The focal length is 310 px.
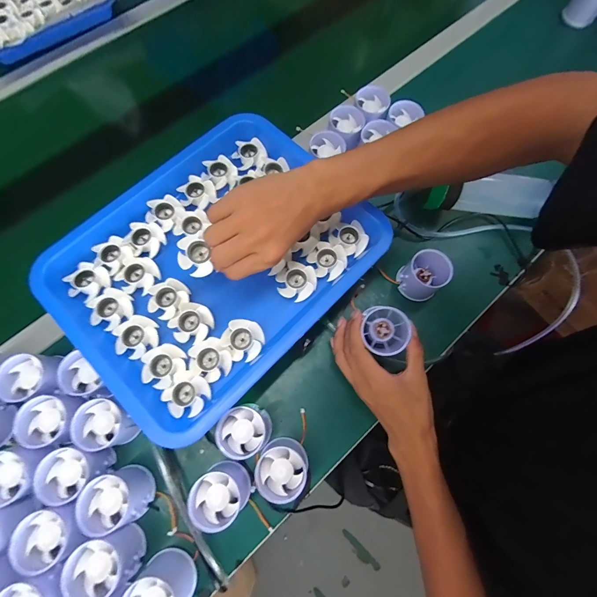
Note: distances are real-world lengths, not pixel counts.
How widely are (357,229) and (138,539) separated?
0.416m

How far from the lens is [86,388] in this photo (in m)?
0.350

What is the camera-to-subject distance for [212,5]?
903mm

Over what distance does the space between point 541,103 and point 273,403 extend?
0.393 metres

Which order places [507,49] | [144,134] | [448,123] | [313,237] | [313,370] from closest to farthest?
[448,123] → [313,237] → [313,370] → [507,49] → [144,134]

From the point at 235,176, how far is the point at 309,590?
1.149 metres

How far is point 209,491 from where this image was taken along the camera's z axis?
318 mm

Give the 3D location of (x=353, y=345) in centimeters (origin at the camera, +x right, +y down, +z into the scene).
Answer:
(5.9, 5.0, 32.5)

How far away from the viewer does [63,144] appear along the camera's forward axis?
92.3cm

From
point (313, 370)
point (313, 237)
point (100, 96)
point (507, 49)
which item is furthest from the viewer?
point (100, 96)

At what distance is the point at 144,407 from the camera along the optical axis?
0.962ft

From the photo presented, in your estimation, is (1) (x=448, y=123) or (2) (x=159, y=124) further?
(2) (x=159, y=124)

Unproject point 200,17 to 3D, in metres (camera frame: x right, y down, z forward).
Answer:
(-0.284, -0.818, 0.896)

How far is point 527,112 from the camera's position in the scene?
0.854 ft

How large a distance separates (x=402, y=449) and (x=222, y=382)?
0.209 metres

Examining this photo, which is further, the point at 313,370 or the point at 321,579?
the point at 321,579

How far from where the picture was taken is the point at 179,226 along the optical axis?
1.174ft

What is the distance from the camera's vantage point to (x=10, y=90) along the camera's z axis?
0.579 meters

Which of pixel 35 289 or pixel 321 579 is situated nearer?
pixel 35 289

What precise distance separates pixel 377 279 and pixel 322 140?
0.217 m

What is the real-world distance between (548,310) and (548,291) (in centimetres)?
6.4

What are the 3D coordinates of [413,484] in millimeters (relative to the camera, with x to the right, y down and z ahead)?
(124, 201, 332)

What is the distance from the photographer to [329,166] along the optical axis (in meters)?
0.285
